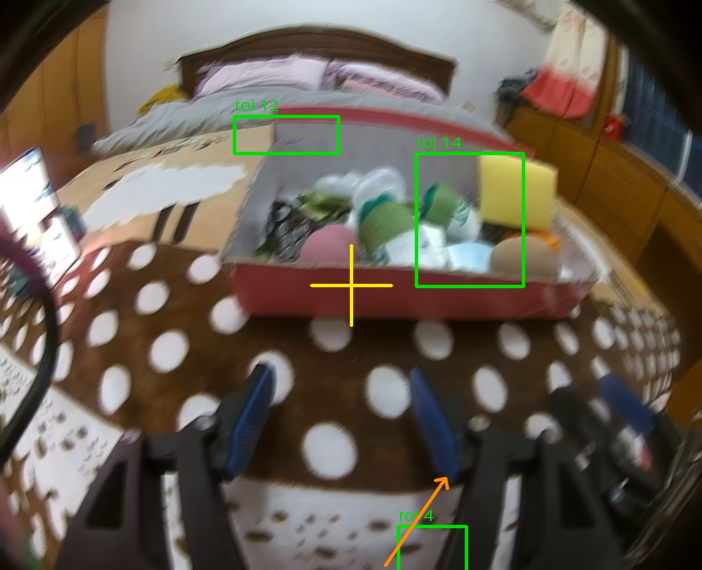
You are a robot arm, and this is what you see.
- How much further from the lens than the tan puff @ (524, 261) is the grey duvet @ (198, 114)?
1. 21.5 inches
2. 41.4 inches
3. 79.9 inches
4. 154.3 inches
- 1
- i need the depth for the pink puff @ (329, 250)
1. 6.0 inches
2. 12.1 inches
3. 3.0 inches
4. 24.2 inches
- 1
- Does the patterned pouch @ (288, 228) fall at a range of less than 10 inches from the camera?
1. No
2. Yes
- 2
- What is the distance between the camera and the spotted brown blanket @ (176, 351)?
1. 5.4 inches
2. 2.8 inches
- 1
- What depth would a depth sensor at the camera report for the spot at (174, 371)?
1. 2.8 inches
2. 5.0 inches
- 2
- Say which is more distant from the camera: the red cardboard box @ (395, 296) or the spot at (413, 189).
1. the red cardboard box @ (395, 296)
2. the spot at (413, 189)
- 2
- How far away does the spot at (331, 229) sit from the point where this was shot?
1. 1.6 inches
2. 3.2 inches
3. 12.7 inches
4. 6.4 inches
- 4
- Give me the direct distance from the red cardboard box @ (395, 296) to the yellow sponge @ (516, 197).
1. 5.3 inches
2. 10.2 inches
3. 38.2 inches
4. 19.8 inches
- 1
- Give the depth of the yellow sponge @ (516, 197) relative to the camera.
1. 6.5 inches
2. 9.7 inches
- 1
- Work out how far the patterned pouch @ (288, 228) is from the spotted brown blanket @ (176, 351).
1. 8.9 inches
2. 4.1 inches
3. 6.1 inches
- 2
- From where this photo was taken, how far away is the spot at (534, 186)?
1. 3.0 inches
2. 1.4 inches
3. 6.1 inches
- 3
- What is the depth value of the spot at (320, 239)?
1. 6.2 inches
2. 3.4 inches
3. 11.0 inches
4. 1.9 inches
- 1
